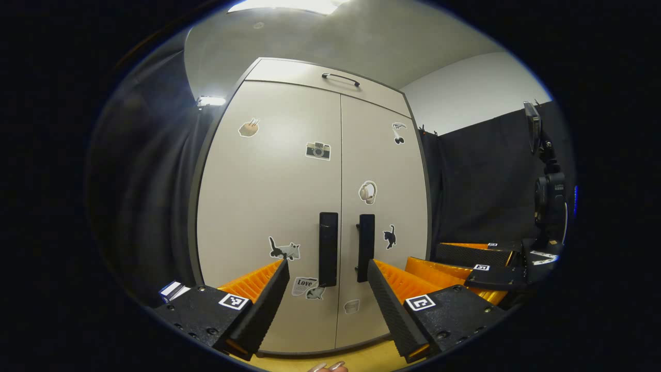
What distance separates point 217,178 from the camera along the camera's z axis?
22.6 cm

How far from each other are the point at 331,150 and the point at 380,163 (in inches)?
4.59

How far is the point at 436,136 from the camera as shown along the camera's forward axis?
43.27 inches

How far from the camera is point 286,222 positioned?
25.7 cm

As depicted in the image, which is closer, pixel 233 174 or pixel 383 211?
pixel 233 174

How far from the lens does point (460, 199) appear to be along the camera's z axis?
86.4cm

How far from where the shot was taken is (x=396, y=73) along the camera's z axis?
4.358 ft

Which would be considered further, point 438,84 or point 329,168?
point 438,84

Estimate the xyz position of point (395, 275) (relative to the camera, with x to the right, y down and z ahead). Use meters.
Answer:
(0.053, 0.080, 0.108)

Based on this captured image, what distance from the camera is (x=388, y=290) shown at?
0.088 metres

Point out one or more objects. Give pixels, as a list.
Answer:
- square black-and-white marker [233, 301]

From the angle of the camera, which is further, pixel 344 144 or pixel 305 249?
pixel 344 144

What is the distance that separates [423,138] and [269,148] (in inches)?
45.67

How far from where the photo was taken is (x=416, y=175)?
383 millimetres

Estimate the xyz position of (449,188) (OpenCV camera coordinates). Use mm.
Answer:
(849, 1, 958)

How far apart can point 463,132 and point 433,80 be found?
886 millimetres

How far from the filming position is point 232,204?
9.02 inches

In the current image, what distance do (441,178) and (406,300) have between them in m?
1.240
